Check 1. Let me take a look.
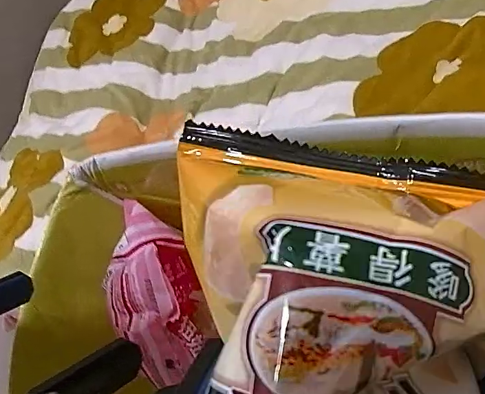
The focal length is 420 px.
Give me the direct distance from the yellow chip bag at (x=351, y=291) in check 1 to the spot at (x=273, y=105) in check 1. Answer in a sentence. Taking depth into account, the yellow chip bag at (x=351, y=291) in check 1 and the spot at (x=273, y=105) in check 1 are 605 millimeters apart.
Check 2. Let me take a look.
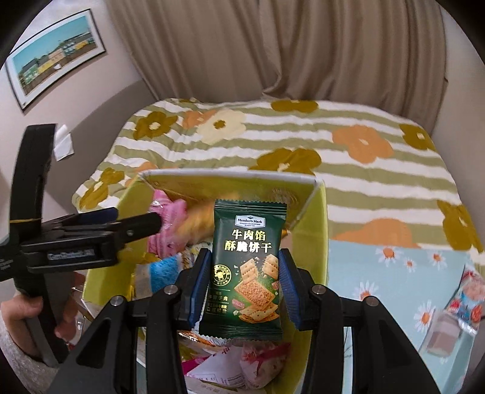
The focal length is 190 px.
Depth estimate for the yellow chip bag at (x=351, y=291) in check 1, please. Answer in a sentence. The estimated depth of the yellow chip bag at (x=351, y=291) in check 1 from the camera is 78 millimeters.
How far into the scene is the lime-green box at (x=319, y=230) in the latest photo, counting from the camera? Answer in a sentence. In camera coordinates, the lime-green box at (x=319, y=230) in the latest photo has a depth of 176 millimeters.
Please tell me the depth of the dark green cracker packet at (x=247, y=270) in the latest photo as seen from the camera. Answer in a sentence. The dark green cracker packet at (x=247, y=270) in the latest photo has a depth from the camera of 107 millimeters.
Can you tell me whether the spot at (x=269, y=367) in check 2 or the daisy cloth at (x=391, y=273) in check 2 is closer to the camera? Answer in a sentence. For the spot at (x=269, y=367) in check 2 versus the daisy cloth at (x=391, y=273) in check 2, closer to the camera is the spot at (x=269, y=367) in check 2.
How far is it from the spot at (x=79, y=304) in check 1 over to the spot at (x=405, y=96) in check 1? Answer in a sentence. The real-world distance between the spot at (x=79, y=304) in check 1 and the spot at (x=405, y=96) in check 1 is approximately 477 millimeters.
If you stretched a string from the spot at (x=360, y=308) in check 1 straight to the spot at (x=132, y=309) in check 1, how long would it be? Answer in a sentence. Measured point to point, the spot at (x=360, y=308) in check 1 and the spot at (x=132, y=309) in check 1 are 144 millimeters apart.
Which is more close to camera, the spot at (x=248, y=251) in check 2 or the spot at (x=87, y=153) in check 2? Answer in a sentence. Looking at the spot at (x=248, y=251) in check 2 and the spot at (x=87, y=153) in check 2, the camera sits closer to the spot at (x=248, y=251) in check 2.
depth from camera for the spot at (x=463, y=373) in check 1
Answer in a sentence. Measured from the camera, the spot at (x=463, y=373) in check 1 is 75 millimeters away.
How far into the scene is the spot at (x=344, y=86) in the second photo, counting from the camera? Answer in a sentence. The distance between the camera and the spot at (x=344, y=86) in the second photo comes out to 857 millimeters.
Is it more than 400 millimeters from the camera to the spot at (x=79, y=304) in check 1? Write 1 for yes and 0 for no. 0
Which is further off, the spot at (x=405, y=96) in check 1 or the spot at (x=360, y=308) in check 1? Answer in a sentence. Out of the spot at (x=405, y=96) in check 1 and the spot at (x=360, y=308) in check 1, the one further from the camera is the spot at (x=405, y=96) in check 1.
